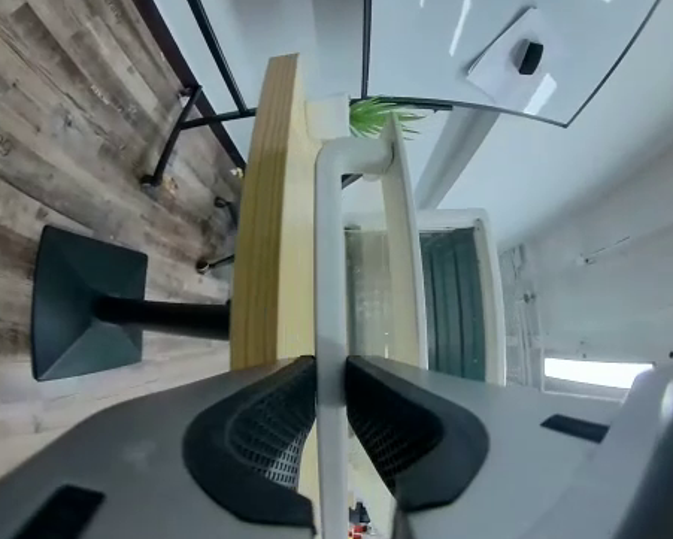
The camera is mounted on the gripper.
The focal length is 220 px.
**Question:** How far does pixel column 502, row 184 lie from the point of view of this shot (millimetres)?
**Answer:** 1245 mm

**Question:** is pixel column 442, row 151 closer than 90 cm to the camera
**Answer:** no

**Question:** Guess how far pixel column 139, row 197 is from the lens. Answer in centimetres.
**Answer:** 61.5 cm

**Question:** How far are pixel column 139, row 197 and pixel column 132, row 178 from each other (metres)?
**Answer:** 0.075 m

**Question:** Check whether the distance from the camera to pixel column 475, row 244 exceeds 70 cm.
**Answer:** no

